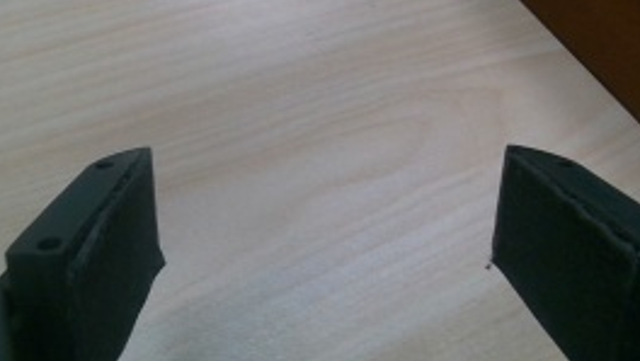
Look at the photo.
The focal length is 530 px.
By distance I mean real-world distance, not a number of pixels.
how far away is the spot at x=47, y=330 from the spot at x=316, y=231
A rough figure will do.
about 0.09 metres
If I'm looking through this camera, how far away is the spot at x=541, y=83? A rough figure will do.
about 0.19 metres
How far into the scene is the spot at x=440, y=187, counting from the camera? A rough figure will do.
about 0.16 metres
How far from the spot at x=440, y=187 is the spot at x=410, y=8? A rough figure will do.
about 0.08 metres
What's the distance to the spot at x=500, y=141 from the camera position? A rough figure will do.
about 0.17 metres
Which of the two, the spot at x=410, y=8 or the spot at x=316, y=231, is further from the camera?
the spot at x=410, y=8
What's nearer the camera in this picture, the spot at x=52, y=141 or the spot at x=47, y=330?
the spot at x=47, y=330
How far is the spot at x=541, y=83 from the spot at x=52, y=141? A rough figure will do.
about 0.16 metres
